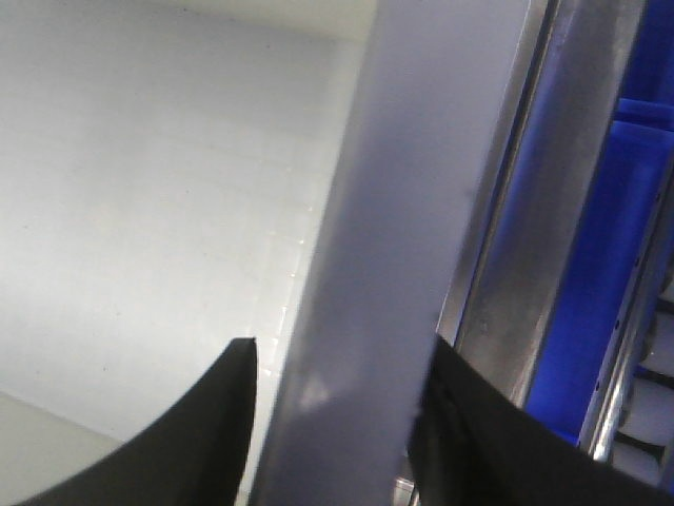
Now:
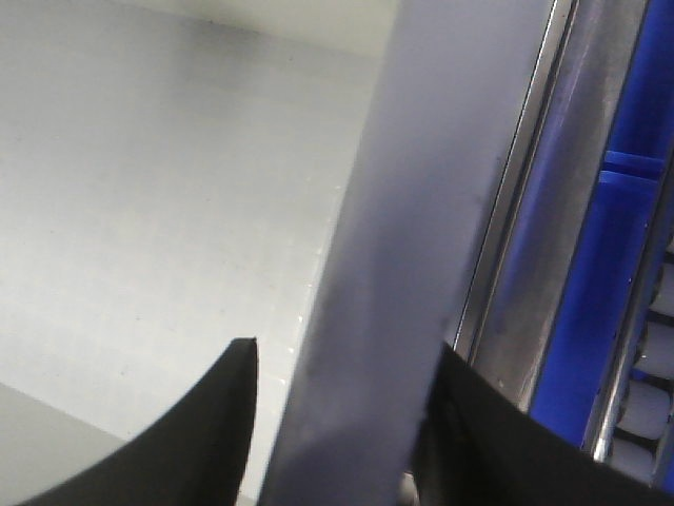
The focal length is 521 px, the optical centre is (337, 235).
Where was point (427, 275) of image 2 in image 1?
moved
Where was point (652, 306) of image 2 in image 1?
[663, 294]
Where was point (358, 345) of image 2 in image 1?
moved
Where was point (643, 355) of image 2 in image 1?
[652, 352]
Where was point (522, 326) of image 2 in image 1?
[512, 327]
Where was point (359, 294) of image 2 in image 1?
moved
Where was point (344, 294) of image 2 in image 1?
moved
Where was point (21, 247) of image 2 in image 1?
out of view
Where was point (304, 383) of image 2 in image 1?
moved
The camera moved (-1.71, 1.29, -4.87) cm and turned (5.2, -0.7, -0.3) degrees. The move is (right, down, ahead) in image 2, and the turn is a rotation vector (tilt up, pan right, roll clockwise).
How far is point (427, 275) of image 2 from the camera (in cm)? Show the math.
Same point in image 1: it moved, so can't triangulate
Depth by eye ~ 7.2 cm
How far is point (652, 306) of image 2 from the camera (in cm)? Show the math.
Same point in image 1: (663, 294)
Lens distortion: small
Without the rotation = (663, 294) rotated by (-5.2, 0.7, 0.3) degrees = (676, 345)
Shift in y = 345 - 306 = 39 px
Pixels from centre = 345 - 235 = 110 px
Depth = (focal length * move down - pixels from centre * move ahead) / shift = (521 * 1.29 - 110 * (-4.87)) / 39 = (672.09 - (-535.7)) / 39 = 1207.79 / 39 = 31.0 cm
